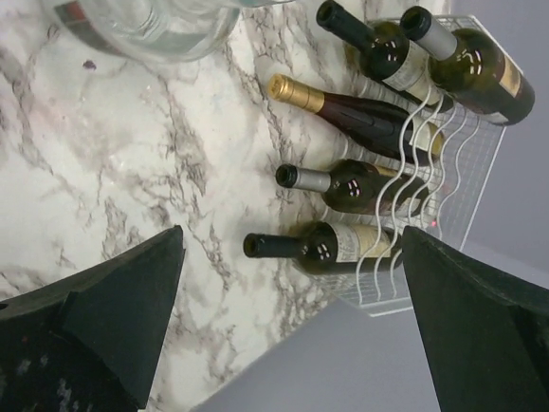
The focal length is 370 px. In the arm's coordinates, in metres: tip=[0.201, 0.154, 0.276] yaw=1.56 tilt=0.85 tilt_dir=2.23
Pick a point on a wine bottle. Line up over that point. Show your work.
Wine bottle: at (351, 186)
Spot straight below the gripper: (105, 130)
Error right in the picture ≈ 0.261 m
Error up in the picture ≈ -0.108 m
Picture right, in the arm's axes = (cos(yaw), sin(yaw)) = (cos(1.56), sin(1.56)) = (0.011, 1.000)
Picture up, in the arm's axes = (-sin(yaw), cos(yaw)) = (-1.000, 0.011)
Move = error right * picture right + error up * picture up = 0.261 * (0.011, 1.000) + (-0.108) * (-1.000, 0.011) = (0.111, 0.260) m
Target = tip + move = (0.201, 0.154) + (0.111, 0.260) = (0.312, 0.414) m
Distance to move = sqrt(0.111^2 + 0.260^2) = 0.283 m
Lined up already (within 0.02 m)? 0.283 >= 0.02, so no
